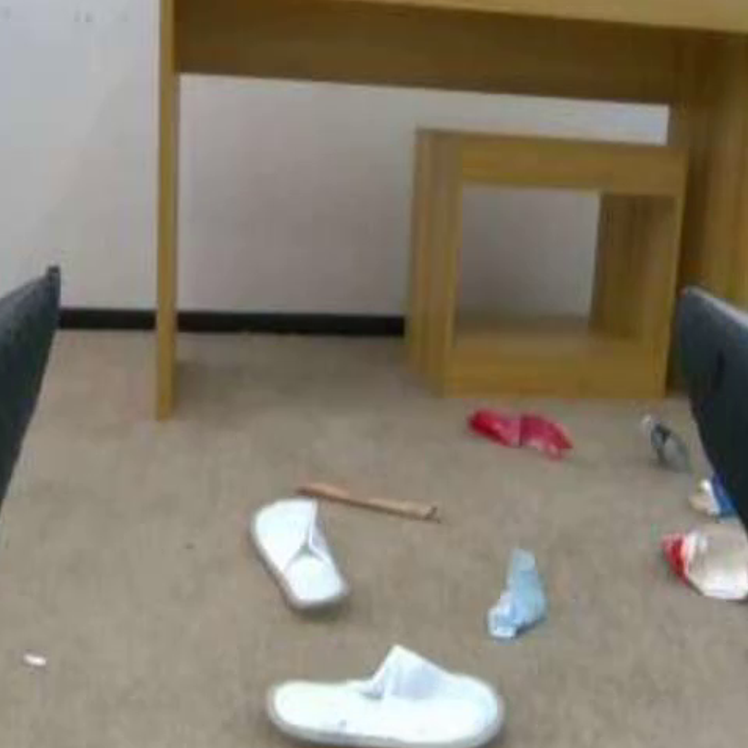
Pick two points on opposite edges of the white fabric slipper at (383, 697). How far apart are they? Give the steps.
Actual size ~ 25.6 cm
Edge pixels: (276, 686), (502, 711)
Size in the image = sqrt((502 - 276)**2 + (711 - 686)**2) = 227 px
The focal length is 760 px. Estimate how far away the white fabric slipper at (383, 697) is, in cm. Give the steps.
Distance = focal length * actual size / size in the image = 760 * 25.6 / 227 = 85.7 cm
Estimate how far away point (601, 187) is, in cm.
181.1
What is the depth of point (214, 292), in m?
2.212
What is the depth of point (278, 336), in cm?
222.2
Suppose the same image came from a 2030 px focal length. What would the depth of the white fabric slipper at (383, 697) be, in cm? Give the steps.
Distance = focal length * actual size / size in the image = 2030 * 25.6 / 227 = 228.9 cm
